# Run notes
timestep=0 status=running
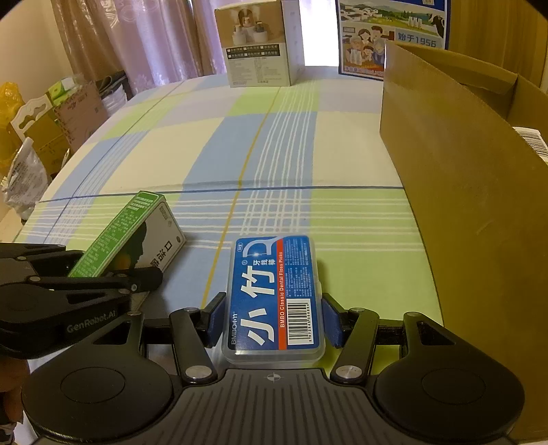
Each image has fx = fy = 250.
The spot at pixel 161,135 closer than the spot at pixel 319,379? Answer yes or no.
no
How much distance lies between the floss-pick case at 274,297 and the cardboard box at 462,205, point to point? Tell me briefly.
roughly 12.2 cm
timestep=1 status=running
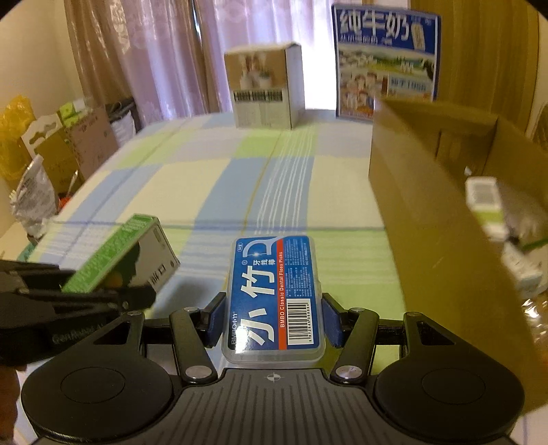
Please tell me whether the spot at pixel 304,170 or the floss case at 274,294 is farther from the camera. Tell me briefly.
The spot at pixel 304,170 lies farther out.
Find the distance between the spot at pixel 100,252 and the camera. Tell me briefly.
16.1 cm.
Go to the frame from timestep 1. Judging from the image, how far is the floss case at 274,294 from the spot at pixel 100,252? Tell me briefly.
It's about 13.5 cm.
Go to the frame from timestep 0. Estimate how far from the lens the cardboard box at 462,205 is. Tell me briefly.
The cardboard box at 462,205 sits about 12.1 cm away.
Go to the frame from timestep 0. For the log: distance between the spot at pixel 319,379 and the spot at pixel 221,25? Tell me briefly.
About 54.0 cm, straight-line.
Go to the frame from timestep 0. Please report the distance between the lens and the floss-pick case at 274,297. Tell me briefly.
Roughly 12.7 cm.
